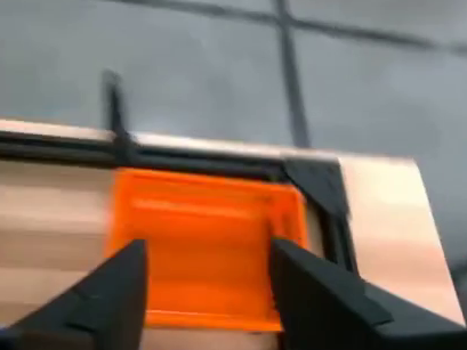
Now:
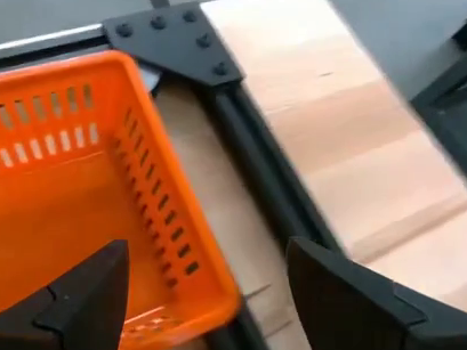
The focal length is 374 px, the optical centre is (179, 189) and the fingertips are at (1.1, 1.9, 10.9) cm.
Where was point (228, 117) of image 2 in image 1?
[333, 234]
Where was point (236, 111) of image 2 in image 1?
[339, 232]
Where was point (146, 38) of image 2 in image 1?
[304, 175]
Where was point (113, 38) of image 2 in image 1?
[287, 169]
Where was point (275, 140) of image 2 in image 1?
[355, 258]
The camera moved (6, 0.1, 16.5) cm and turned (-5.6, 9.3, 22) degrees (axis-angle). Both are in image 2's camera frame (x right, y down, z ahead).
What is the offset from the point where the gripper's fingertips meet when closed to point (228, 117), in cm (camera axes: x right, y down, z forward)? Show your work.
Match in image 1: (333, 234)
Lens distortion: small
Corrected for the turn = (333, 234) rotated by (5.6, -9.3, -22) degrees = (266, 150)
Parallax in x = 266 - 228 = 38 px
Pixels from centre = 266 - 179 = 87 px
Depth = (focal length * move right - pixels from centre * move ahead) / parallax = (374 * 6 - 87 * 16.5) / 38 = (2244 - 1435.5) / 38 = 808.5 / 38 = 21.3 cm
Right of the camera = (x - centre x) * depth / focal length = (228 - 179) * 21.3 / 374 = 2.8 cm
Down from the camera = (y - centre y) * depth / focal length = (117 - 189) * 21.3 / 374 = -4.1 cm
Offset = (right, down, depth) - fingertips = (2.8, -4.1, 21.3) - (1.1, 1.9, 10.9) = (1.7, -6.0, 10.4) cm
Would closing now pinch that exact spot? no
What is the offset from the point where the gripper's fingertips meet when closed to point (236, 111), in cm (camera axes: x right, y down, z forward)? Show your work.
Match in image 1: (339, 232)
Lens distortion: small
Corrected for the turn = (339, 232) rotated by (5.6, -9.3, -22) degrees = (270, 146)
Parallax in y = 146 - 111 = 35 px
Pixels from centre = 146 - 189 = -43 px
Depth = (focal length * move down - pixels from centre * move ahead) / parallax = (374 * 0.1 - (-43) * 16.5) / 35 = (37.4 - (-709.5)) / 35 = 746.9 / 35 = 21.3 cm
Right of the camera = (x - centre x) * depth / focal length = (236 - 179) * 21.3 / 374 = 3.2 cm
Down from the camera = (y - centre y) * depth / focal length = (111 - 189) * 21.3 / 374 = -4.4 cm
Offset = (right, down, depth) - fingertips = (3.2, -4.4, 21.3) - (1.1, 1.9, 10.9) = (2.1, -6.3, 10.4) cm
Would closing now pinch that exact spot? no
